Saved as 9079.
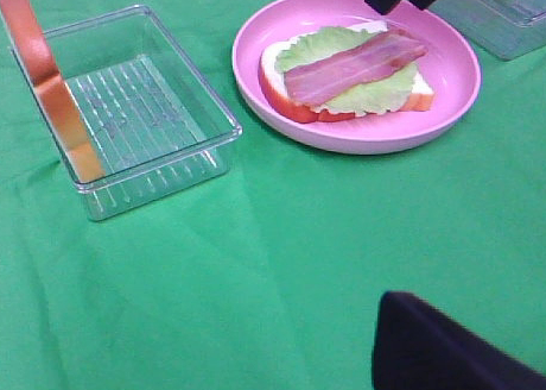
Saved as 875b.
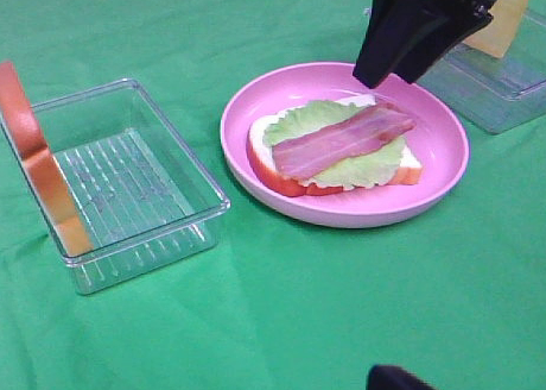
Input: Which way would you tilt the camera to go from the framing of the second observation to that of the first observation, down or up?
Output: Down
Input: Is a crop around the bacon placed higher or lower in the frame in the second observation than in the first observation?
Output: Lower
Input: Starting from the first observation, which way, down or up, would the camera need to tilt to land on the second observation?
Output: Up
